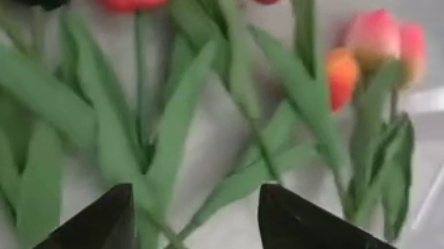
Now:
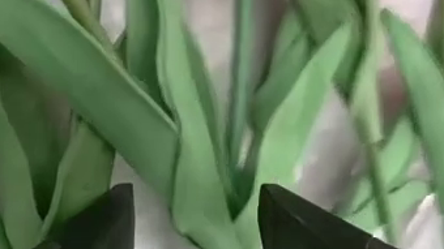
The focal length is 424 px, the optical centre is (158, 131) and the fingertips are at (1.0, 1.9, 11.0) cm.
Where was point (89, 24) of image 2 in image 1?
[36, 59]
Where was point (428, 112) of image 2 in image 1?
[298, 93]
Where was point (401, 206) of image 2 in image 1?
[290, 163]
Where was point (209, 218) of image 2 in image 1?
[125, 170]
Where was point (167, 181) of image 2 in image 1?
[92, 147]
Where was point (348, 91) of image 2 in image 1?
[227, 84]
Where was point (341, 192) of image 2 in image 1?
[241, 156]
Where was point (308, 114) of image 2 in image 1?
[192, 104]
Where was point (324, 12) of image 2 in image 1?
[198, 32]
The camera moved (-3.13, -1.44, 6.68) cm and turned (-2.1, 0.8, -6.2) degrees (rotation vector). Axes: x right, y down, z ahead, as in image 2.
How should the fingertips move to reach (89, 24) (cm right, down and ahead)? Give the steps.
Match in image 1: (36, 59)
Lens distortion: small
With the camera's turn undone = (36, 59) rotated by (2.1, -0.8, 6.2) degrees = (38, 29)
Disparity in x = 38 - 89 = -51 px
Pixels from centre = 38 - 158 = -120 px
Depth = (focal length × move right - pixels from centre × move ahead) / disparity = (424 × (-3.13) - (-120) × 6.68) / (-51) = (-1327.12 - (-801.6)) / (-51) = -525.52 / (-51) = 10.3 cm
Right of the camera = (x - centre x) × depth / focal length = (89 - 158) × 10.3 / 424 = -1.7 cm
Down from the camera = (y - centre y) × depth / focal length = (24 - 131) × 10.3 / 424 = -2.6 cm
Offset = (right, down, depth) - fingertips = (-1.7, -2.6, 10.3) - (1.0, 1.9, 11.0) = (-2.7, -4.5, -0.7) cm
Between the fingers? no
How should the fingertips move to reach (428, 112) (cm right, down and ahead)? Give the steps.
Match in image 1: (298, 93)
Lens distortion: small
With the camera's turn undone = (298, 93) rotated by (2.1, -0.8, 6.2) degrees = (296, 93)
Disparity in x = 296 - 428 = -132 px
Pixels from centre = 296 - 158 = 138 px
Depth = (focal length × move right - pixels from centre × move ahead) / disparity = (424 × (-3.13) - 138 × 6.68) / (-132) = (-1327.12 - 921.84) / (-132) = -2248.96 / (-132) = 17.0 cm
Right of the camera ≈ 11.0 cm
Down from the camera ≈ -0.8 cm
Offset = (right, down, depth) - fingertips = (11.0, -0.8, 17.0) - (1.0, 1.9, 11.0) = (10.0, -2.7, 6.0) cm
Between the fingers? no
